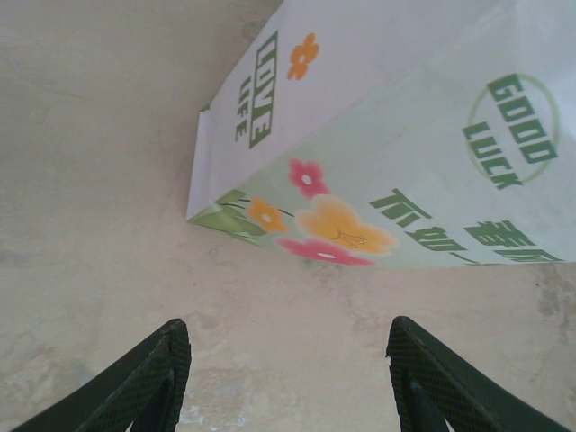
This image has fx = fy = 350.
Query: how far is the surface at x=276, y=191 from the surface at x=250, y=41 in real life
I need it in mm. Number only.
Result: 261
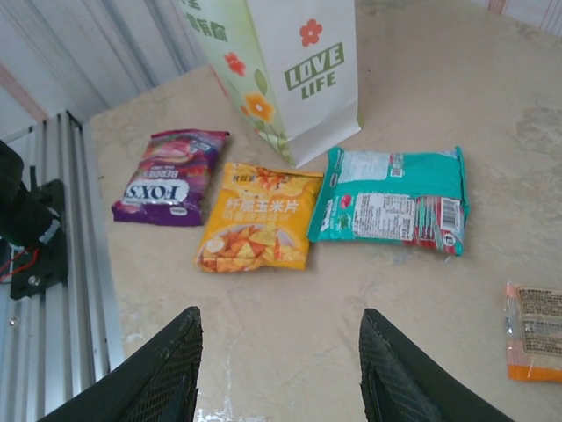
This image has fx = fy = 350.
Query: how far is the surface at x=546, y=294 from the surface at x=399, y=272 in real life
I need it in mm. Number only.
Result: 119
